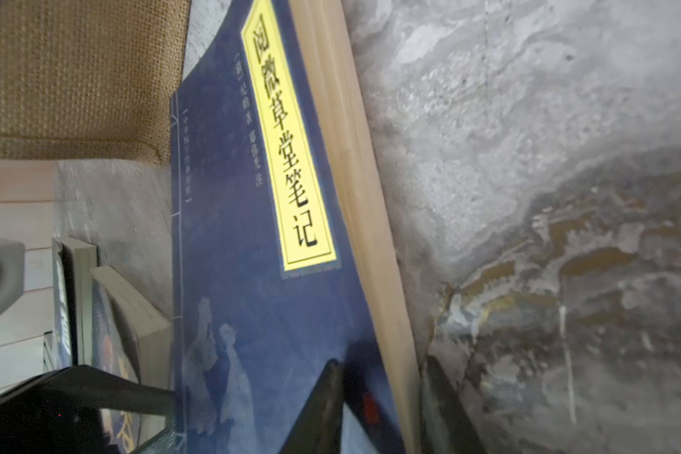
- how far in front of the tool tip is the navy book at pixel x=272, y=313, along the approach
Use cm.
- Around 2.5 cm
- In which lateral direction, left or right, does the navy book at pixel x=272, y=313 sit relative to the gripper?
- Left
